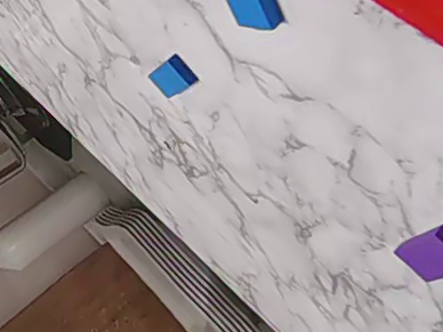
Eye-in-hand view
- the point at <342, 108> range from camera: 27.9 cm
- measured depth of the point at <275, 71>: 29.6 cm
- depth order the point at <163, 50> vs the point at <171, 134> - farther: The point at <171, 134>
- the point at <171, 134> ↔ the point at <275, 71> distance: 18.6 cm
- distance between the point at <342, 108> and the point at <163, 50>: 12.8 cm
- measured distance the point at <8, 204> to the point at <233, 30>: 56.8 cm
